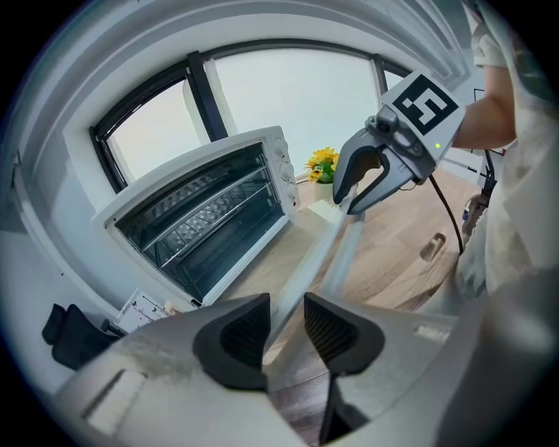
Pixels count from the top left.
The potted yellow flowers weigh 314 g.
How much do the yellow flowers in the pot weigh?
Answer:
The potted yellow flowers weigh 314 g.
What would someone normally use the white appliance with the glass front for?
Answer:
Toasting or baking food
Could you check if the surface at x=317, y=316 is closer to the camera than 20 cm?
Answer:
Yep.
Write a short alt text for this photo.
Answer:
A hand-held gripper with a black-and-white marker reaches over a wooden table beside a toaster oven and yellow flowers.
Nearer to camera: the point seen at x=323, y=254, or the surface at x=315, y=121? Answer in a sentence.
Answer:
Between the point seen at x=323, y=254 and the surface at x=315, y=121, the one more in the foreground is the point seen at x=323, y=254.
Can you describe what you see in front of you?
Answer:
In a fisheye view past black gripper fingers, I see a white oven with a glass front, a pot of yellow flowers, and a person with another gripper at a wooden table by bright windows.
